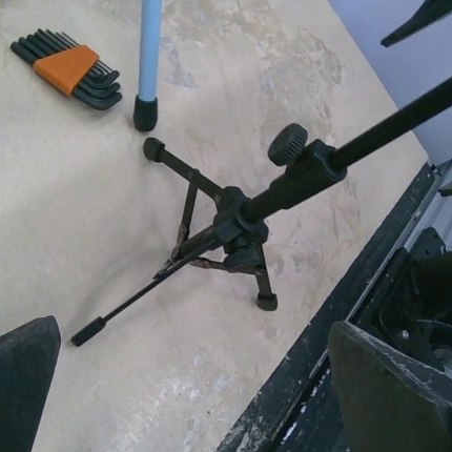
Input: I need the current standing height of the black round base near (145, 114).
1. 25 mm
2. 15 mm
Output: 1
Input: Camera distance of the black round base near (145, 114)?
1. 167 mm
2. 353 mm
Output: 2
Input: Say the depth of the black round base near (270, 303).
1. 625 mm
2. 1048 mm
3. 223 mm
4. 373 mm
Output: 4
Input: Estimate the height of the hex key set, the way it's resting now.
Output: 17 mm
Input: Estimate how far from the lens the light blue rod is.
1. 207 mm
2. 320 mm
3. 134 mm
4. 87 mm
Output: 2
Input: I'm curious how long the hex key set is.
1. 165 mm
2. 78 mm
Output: 2
